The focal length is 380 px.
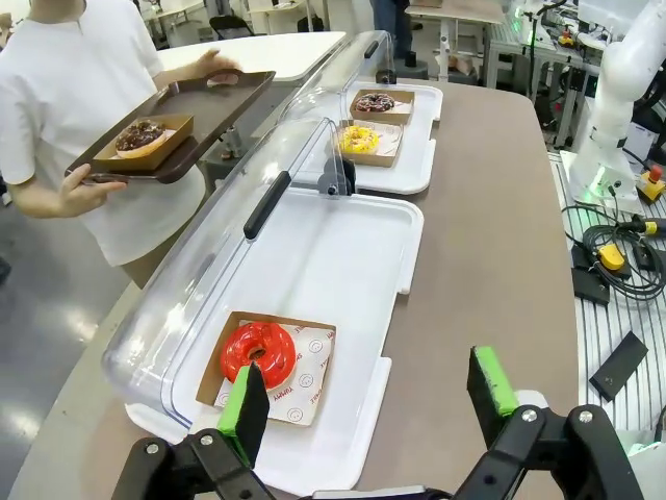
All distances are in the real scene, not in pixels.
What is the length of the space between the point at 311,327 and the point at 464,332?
0.199 metres

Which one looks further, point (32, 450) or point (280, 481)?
point (32, 450)

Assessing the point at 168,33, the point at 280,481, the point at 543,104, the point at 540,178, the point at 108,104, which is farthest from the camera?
the point at 168,33

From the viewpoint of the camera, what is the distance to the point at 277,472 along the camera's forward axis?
0.352 meters

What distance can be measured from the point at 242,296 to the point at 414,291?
24.2 centimetres

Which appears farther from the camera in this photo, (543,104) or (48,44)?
(543,104)

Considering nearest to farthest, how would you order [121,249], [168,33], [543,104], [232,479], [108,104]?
[232,479] → [108,104] → [121,249] → [543,104] → [168,33]

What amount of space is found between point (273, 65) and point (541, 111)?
83.18 inches

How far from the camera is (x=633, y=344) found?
21.10 inches

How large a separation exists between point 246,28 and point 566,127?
2.803m

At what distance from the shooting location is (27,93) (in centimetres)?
44.1

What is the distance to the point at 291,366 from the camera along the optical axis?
1.402ft

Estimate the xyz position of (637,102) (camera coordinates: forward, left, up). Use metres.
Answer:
(1.606, -1.849, 0.925)

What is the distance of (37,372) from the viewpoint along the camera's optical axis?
1.370 m

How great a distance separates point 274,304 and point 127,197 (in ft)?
1.509

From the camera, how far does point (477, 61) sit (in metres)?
2.676

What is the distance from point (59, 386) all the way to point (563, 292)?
1868 mm

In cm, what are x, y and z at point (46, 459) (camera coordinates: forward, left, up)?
(106.7, 118.4, -84.5)

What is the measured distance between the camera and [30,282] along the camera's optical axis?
1758 mm

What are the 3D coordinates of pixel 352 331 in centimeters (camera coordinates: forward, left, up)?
(47.8, -2.6, -9.8)

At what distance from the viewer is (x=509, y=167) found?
2.278ft

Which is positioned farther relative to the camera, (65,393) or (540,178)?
(65,393)

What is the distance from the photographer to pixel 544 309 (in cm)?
47.4
